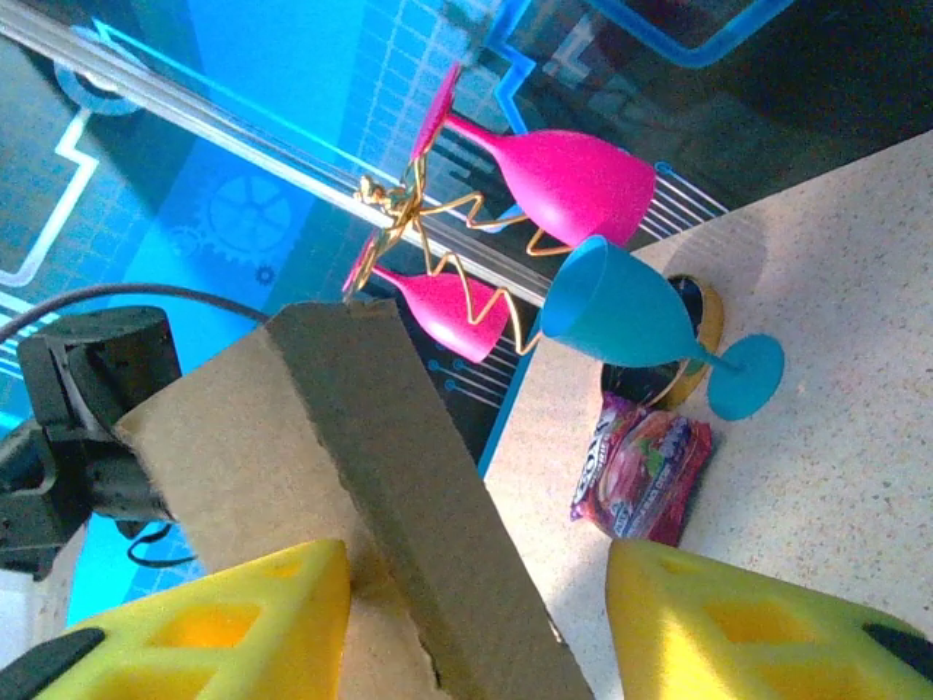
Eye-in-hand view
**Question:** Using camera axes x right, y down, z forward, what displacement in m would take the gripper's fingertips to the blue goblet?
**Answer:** (0.096, -0.065, 0.288)

